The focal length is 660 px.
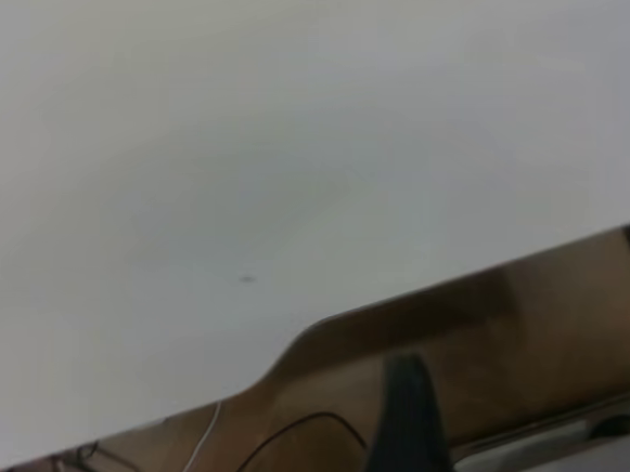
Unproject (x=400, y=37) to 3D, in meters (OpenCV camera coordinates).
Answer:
(0.051, -0.119, 0.402)

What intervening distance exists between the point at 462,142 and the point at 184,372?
0.660 feet

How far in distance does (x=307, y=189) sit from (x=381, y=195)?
0.137 feet

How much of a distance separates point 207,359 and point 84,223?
102mm

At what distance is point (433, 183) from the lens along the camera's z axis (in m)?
0.378

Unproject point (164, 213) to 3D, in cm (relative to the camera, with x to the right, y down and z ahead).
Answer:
(-8.3, -1.2, 36.8)

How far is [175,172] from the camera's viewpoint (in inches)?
14.78

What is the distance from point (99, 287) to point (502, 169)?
0.763ft

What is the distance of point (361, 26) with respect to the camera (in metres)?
0.403

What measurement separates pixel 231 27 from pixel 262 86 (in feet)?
0.139

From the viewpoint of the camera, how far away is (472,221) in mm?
372

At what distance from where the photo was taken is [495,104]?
390 mm

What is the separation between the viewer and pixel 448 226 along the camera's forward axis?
0.371 m

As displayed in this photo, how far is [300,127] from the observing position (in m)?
0.385

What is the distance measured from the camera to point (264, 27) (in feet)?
1.318

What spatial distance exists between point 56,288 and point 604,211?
0.990ft

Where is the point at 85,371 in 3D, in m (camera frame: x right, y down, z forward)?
(-0.118, 0.070, 0.342)

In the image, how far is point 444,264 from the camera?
1.195 ft
